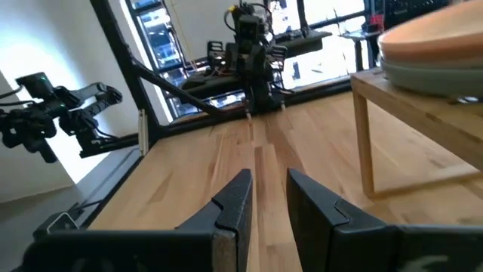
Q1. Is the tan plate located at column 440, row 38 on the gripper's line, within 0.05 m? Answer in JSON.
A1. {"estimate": false}

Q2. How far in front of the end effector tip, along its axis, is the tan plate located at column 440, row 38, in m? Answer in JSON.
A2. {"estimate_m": 0.064}

